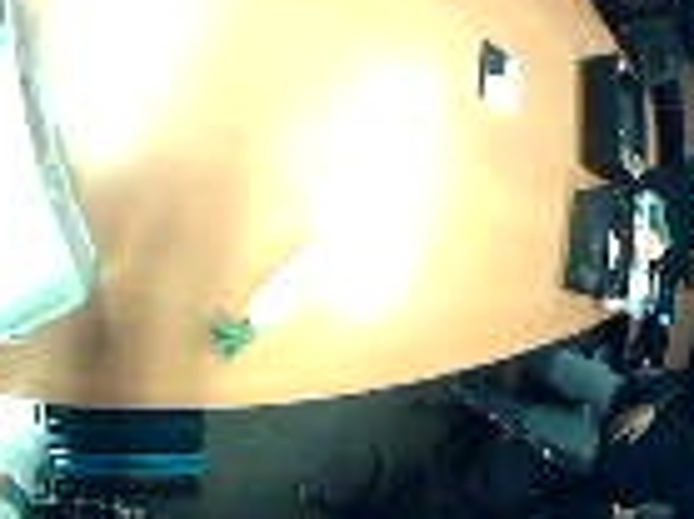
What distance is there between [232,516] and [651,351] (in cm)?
305.6

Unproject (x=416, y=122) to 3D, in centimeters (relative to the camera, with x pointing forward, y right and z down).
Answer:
(65.4, 13.2, -25.8)

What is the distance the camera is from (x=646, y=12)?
0.999 m

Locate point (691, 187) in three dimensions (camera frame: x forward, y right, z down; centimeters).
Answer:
(107.6, 136.8, -22.6)

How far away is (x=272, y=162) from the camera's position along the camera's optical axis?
0.523 m

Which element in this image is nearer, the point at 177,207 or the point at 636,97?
the point at 177,207

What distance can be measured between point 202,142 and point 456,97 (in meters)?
0.524

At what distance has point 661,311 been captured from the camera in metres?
1.842

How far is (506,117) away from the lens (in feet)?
2.618

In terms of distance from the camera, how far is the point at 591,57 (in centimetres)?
95.7

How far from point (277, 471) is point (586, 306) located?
144.5 centimetres

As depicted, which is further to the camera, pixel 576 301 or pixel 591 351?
pixel 591 351

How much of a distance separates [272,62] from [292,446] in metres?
1.585

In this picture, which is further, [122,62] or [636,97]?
[636,97]

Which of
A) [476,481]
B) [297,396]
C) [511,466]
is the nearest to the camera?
[297,396]

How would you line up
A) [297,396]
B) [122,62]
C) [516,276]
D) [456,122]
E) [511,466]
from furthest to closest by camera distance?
1. [511,466]
2. [516,276]
3. [456,122]
4. [297,396]
5. [122,62]

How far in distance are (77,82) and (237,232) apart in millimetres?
294

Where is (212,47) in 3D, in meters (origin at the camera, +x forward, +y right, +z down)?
(0.446, -0.195, -0.291)

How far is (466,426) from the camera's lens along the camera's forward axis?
2.272 m

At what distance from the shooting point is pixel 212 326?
0.508 m

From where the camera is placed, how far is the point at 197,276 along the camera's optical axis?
491mm

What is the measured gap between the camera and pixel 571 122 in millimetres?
973

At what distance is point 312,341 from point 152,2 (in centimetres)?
56.1
